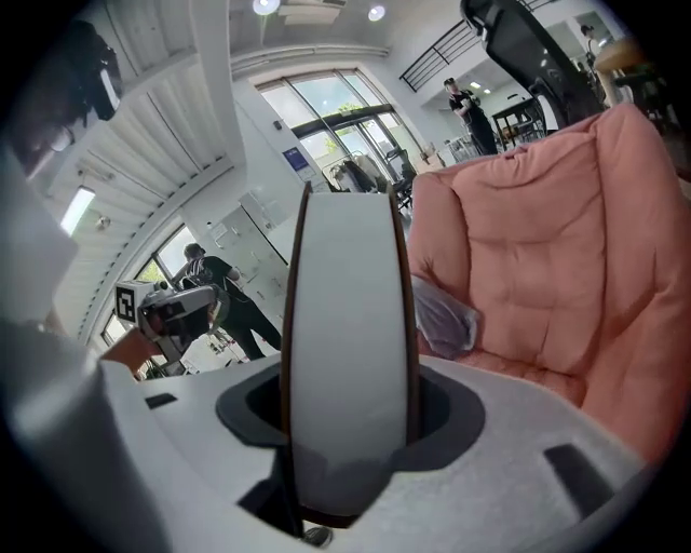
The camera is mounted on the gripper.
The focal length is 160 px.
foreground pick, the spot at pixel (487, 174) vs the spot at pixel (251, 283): The spot at pixel (487, 174).
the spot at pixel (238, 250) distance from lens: 2.00 m.
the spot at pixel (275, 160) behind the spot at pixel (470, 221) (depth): 2.07 m.
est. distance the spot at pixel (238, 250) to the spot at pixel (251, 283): 0.50 m.
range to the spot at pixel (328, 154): 3.12 m.
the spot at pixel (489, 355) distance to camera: 0.32 m.
